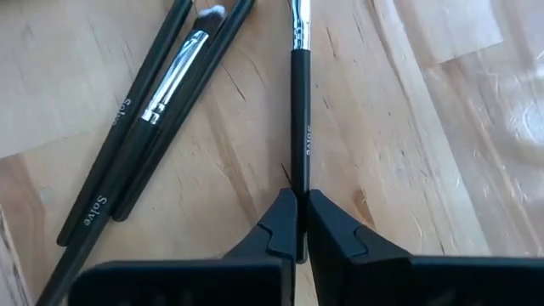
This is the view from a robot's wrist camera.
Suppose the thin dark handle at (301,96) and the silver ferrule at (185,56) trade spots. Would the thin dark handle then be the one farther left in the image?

Yes.

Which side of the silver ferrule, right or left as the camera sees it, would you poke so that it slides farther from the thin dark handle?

Right.

